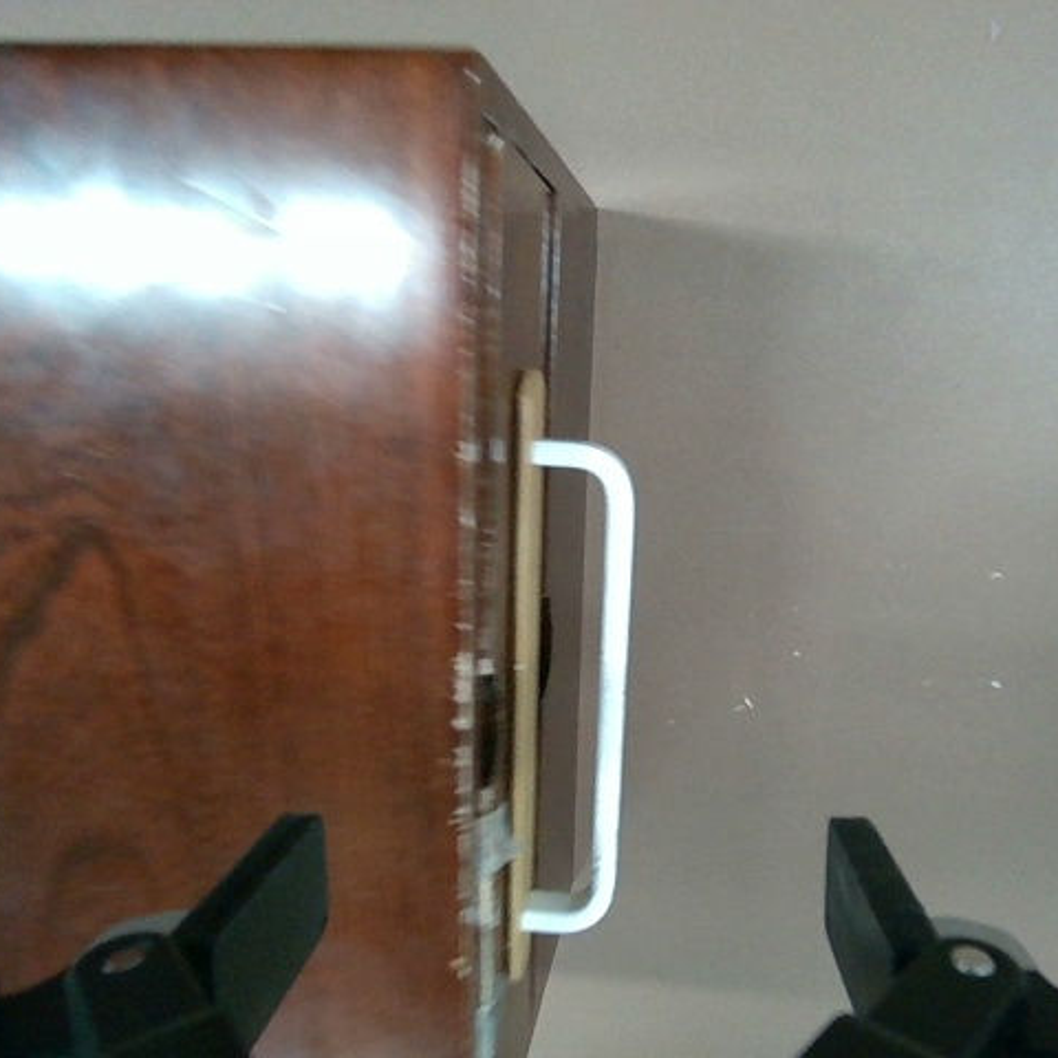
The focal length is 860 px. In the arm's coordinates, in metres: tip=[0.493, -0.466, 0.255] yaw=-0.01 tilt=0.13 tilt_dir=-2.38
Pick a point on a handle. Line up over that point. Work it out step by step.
Handle: pixel (549, 913)
Spot straight below the gripper: (626, 676)
Gap right in the image ≈ -0.029 m
Gap up in the image ≈ -0.088 m
Image right, in the arm's axes = (cos(yaw), sin(yaw)) = (cos(-0.01), sin(-0.01)) = (1.000, -0.010)
Image up, in the arm's axes = (-sin(yaw), cos(yaw)) = (0.010, 1.000)
Move = gap right × image right + gap up × image up = -0.029 × (1.000, -0.010) + (-0.088) × (0.010, 1.000) = (-0.030, -0.088) m
Goal = tip + move = (0.493, -0.466) + (-0.030, -0.088) = (0.463, -0.554) m
Distance to move = √((-0.030)² + (-0.088)²) = 0.093 m
Lined up to begin with (within 0.02 m)? 0.093 ≥ 0.02, so no
